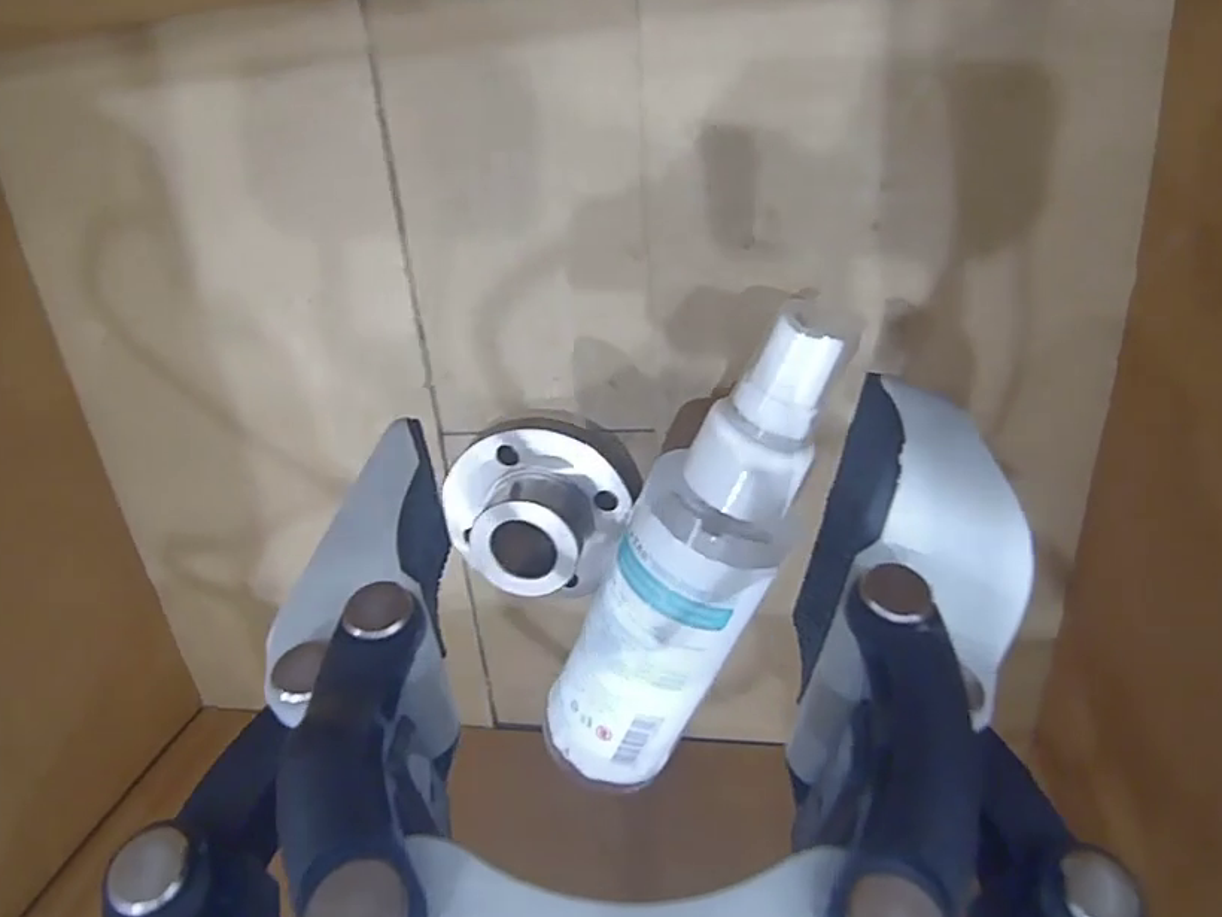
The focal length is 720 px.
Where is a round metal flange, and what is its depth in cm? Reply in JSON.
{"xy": [535, 519], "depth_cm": 19.7}
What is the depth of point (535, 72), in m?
0.174
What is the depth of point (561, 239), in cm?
18.9
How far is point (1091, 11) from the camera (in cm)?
15.1
